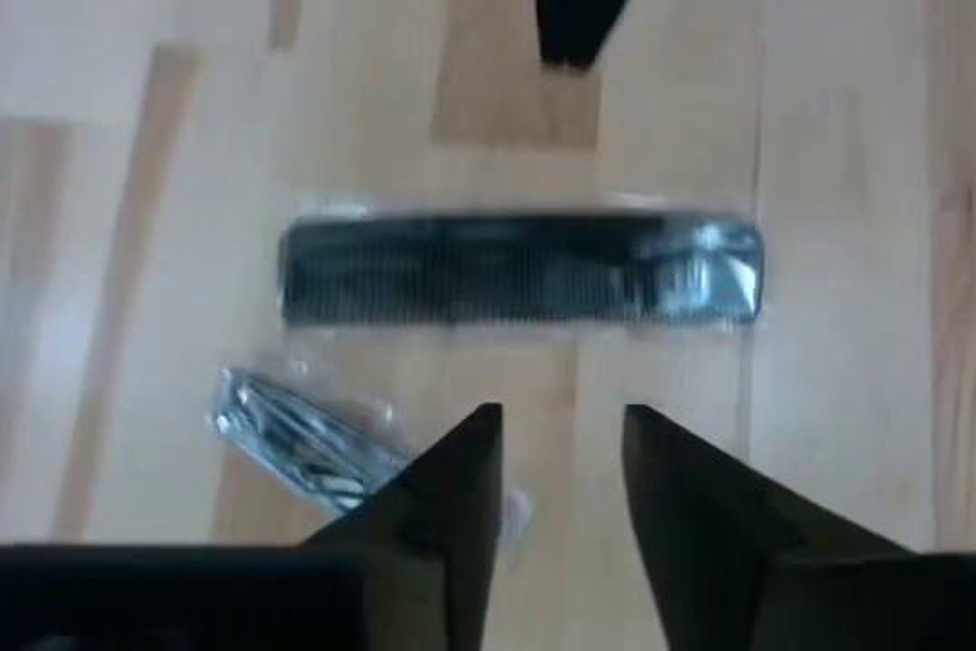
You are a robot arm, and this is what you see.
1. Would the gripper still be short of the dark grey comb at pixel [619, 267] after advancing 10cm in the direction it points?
No
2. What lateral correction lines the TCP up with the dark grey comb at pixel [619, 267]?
Right by 1.8cm
